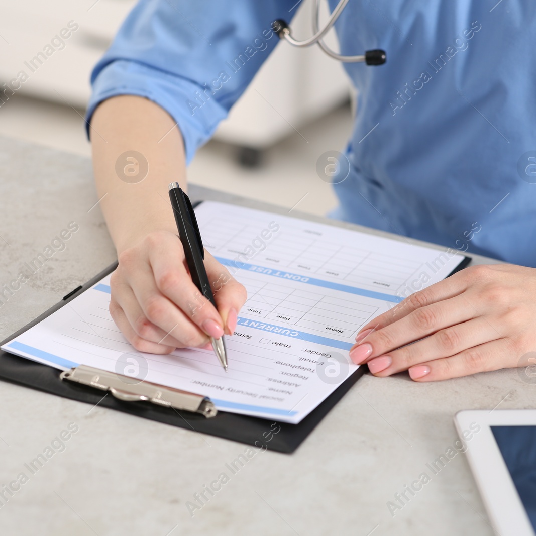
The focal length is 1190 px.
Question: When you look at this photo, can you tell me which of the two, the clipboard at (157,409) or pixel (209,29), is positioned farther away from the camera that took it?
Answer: Pixel (209,29)

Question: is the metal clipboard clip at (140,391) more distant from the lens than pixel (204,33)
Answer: No

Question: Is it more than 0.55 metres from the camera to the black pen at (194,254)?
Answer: Yes

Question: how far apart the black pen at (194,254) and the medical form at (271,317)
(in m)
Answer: Approx. 0.079 metres

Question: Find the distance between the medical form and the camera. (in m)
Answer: Approx. 0.855 metres

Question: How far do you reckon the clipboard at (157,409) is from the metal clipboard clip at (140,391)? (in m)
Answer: Approx. 0.017 metres

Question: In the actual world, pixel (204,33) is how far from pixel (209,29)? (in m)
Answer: Approx. 0.005 metres

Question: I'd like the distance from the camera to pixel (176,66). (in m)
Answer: Approx. 1.064 metres

